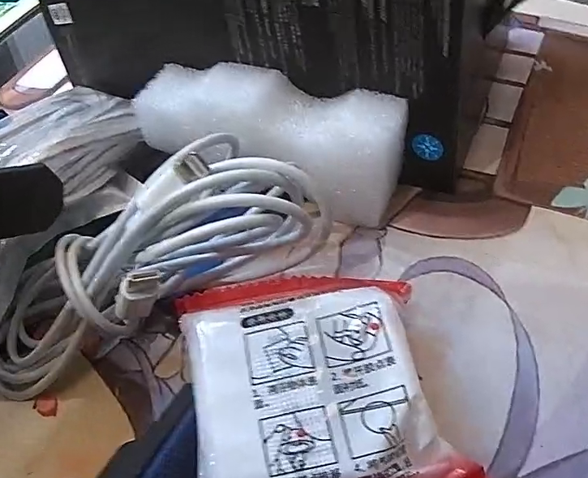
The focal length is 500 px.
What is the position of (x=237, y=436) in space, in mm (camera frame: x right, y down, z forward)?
(-13, 39, 95)

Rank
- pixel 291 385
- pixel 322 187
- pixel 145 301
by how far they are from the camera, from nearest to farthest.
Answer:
pixel 291 385 → pixel 145 301 → pixel 322 187

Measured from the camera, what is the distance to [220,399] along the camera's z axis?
0.332ft

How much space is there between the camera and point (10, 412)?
0.14 m

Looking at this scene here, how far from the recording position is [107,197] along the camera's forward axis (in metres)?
0.17

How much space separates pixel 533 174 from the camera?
0.514ft

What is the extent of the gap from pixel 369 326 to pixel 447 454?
0.03 meters

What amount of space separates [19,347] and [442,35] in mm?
162

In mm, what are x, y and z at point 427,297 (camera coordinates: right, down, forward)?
(37, 16, 134)

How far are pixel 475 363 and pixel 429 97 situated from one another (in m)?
0.07

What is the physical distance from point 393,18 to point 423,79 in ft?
0.06

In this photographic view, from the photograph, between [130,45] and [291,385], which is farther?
[130,45]

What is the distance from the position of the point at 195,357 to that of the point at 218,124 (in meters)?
0.07

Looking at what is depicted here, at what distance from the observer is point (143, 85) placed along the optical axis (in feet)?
0.61

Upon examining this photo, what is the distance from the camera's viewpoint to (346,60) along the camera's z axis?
13.6 centimetres

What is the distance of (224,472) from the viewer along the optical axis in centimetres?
9.1

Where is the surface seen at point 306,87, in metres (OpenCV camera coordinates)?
(0.002, -0.047, 0.150)

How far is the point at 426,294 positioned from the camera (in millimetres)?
135

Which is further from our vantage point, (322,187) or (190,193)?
(322,187)

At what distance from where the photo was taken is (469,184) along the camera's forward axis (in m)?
0.16

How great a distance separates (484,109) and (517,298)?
0.09m

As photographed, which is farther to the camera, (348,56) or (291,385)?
(348,56)

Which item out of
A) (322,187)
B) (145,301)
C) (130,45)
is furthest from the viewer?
(130,45)
